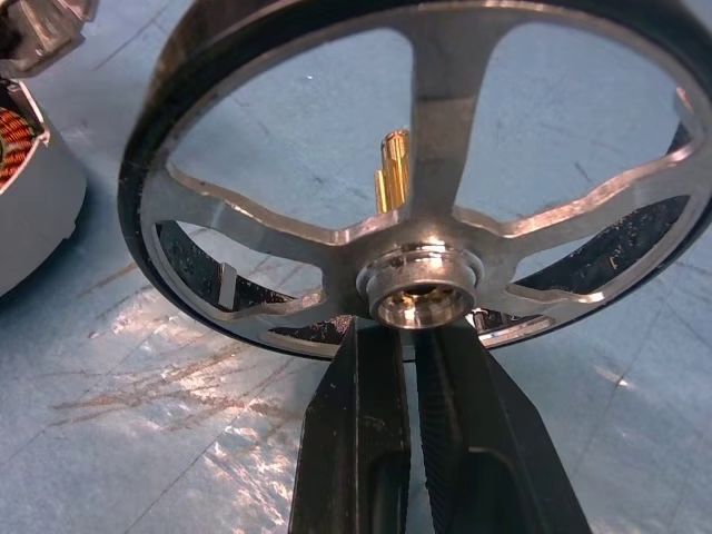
**Question:** Estimate the camera's range to the silver hub located at <419, 287>. A rough figure will do.
**Answer:** 3 inches

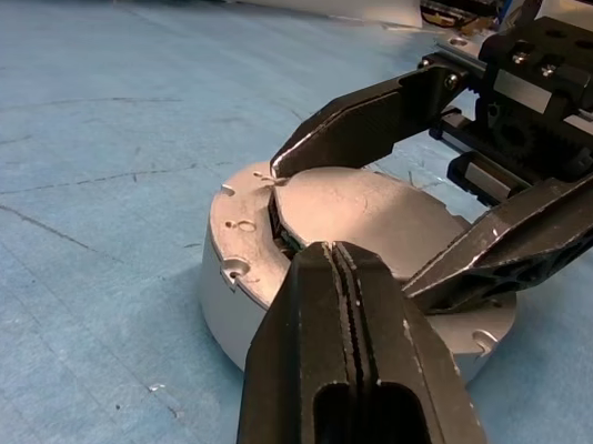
**Question:** Estimate the camera's range to the motor housing located at <235, 311>. A rough figure will do.
**Answer:** 4 inches

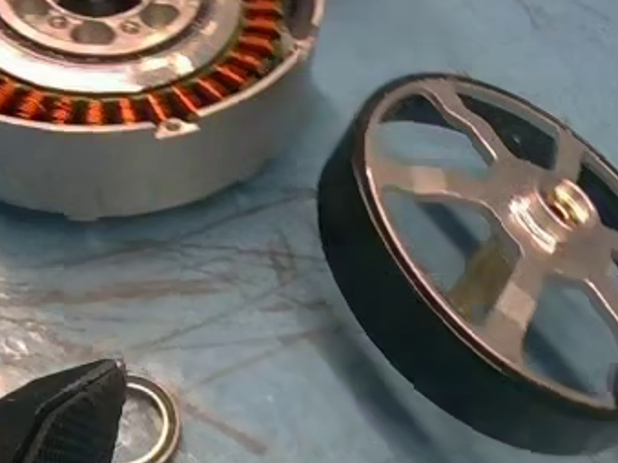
**Question:** Estimate the camera's range to point <10, 232>. A rough figure will do.
**Answer:** 6 inches

